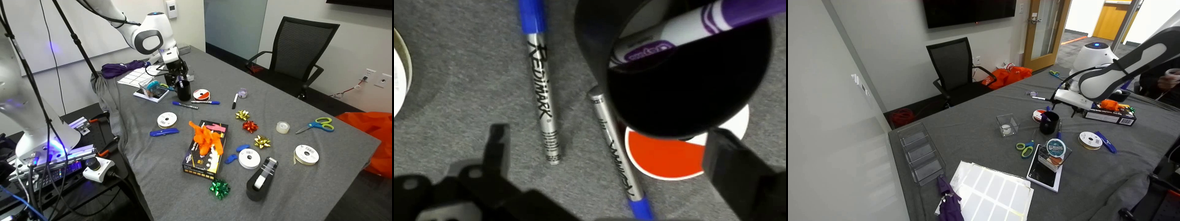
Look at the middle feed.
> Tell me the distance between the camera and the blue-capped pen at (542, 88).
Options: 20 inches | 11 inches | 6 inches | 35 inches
11 inches
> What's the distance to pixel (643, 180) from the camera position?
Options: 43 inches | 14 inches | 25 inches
14 inches
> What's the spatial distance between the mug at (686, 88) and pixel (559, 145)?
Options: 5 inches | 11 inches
5 inches
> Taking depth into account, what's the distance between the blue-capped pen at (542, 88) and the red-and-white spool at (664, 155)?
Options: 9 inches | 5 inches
5 inches
